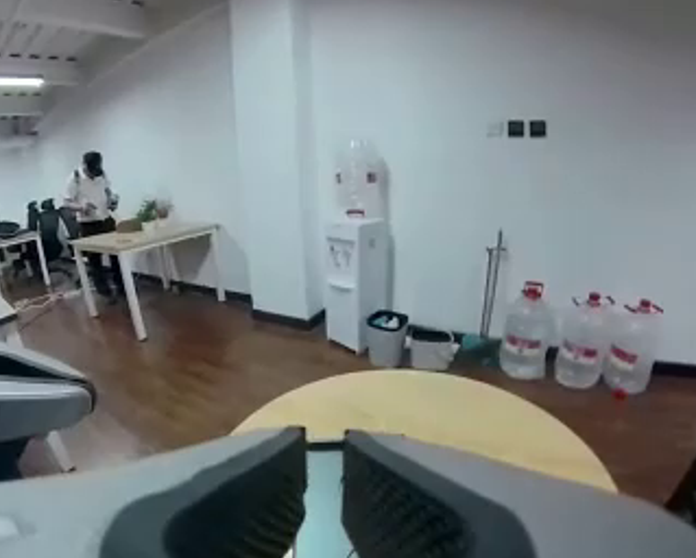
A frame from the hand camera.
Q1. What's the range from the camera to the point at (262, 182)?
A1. 1.99 meters

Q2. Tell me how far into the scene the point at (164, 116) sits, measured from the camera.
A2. 2.46 meters

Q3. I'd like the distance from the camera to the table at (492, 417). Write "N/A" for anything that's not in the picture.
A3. 0.46 meters

